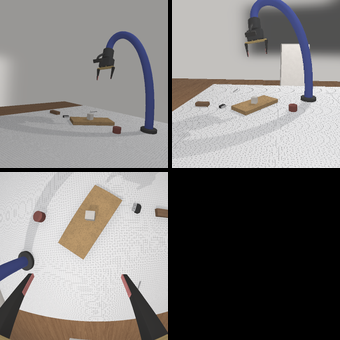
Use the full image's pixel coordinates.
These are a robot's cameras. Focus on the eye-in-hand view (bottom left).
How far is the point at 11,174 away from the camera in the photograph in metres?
0.35

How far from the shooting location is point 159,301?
370 mm

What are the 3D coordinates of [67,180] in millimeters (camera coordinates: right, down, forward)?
(-67, -301, 330)

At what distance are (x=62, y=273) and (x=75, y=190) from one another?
0.34 m

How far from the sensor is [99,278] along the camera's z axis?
39.0cm

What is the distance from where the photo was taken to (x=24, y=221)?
39.1 cm

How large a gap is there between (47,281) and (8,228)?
344 mm

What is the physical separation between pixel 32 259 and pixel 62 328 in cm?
186.2

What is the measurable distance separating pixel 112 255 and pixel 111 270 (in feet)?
0.19

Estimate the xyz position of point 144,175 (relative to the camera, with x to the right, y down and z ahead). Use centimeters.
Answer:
(24.8, -32.9, 27.6)

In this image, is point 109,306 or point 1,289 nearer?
point 109,306

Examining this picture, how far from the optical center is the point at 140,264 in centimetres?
35.4

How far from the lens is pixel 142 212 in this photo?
0.32 meters

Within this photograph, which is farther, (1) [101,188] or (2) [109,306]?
(2) [109,306]

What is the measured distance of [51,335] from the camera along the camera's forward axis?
1.74 metres

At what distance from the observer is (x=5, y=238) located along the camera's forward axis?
0.43 meters

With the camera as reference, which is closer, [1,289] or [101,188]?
[101,188]
